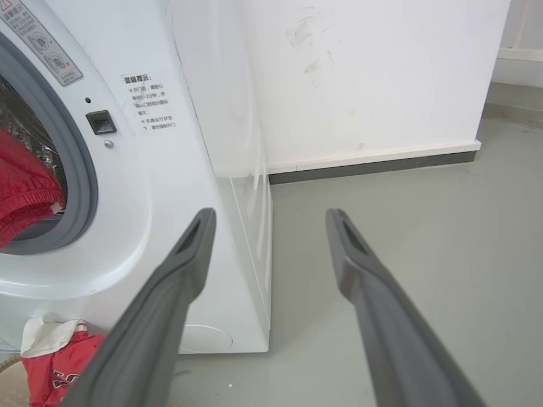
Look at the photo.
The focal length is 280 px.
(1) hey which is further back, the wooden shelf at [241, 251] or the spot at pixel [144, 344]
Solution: not in frame
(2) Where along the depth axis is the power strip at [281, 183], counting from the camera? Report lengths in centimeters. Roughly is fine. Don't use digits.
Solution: not visible
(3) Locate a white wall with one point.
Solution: [386, 85]
